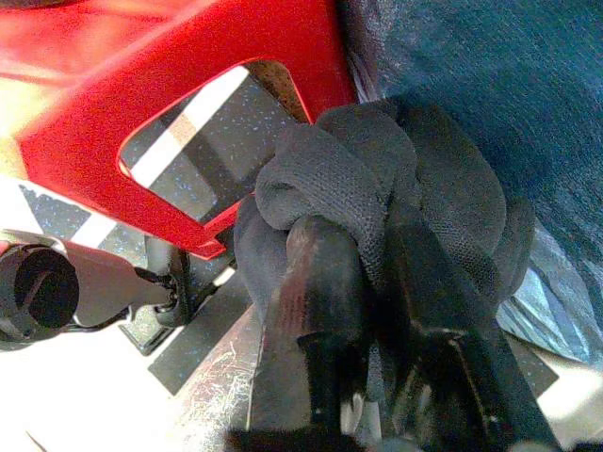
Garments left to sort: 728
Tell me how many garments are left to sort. There are 728 garments left to sort.
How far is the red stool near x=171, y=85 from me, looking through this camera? Looks like 26.9 cm.
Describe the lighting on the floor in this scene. Bright patches with dark shadows
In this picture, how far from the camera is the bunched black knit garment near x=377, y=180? Depth: 8.7 cm.
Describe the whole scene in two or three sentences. Dark gripper fingers are holding or pressing against a bunched dark grey fabric item in the middle of the view. A red plastic object with an opening in it is at the upper left, and blue material fills the right side. Below them is a floor with light and dark patches, and a pale cylindrical object with a dark end sits at the left edge.
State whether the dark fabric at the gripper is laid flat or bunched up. Bunched up
